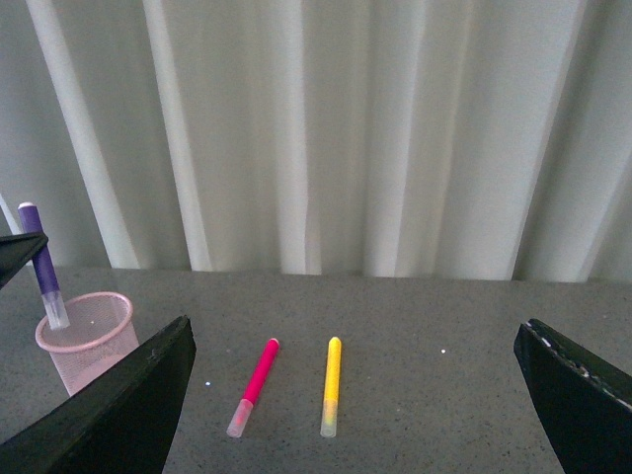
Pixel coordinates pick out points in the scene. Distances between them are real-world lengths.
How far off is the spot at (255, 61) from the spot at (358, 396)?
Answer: About 450 millimetres apart.
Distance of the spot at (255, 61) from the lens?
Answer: 537 millimetres, roughly.
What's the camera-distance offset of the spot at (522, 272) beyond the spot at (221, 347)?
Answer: Roughly 172 millimetres farther from the camera.
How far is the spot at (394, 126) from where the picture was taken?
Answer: Roughly 543 millimetres.
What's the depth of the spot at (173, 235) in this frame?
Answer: 686 millimetres, roughly.
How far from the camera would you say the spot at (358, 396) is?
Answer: It's about 434 millimetres away.
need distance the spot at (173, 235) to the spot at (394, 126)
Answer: Somewhere around 413 millimetres.
